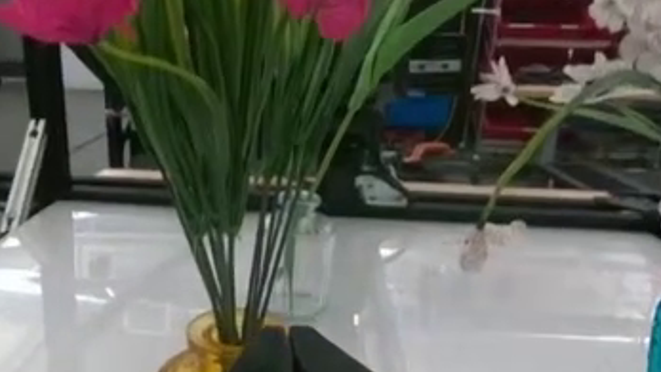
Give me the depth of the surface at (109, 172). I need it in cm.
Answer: about 83.7 cm
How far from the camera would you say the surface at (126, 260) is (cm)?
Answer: about 58.0 cm
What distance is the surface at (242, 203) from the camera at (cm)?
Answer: about 22.3 cm
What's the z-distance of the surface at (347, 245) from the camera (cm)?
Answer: about 66.6 cm
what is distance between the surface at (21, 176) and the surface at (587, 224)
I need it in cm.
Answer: about 66.9 cm
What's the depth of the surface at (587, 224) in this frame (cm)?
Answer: about 77.2 cm
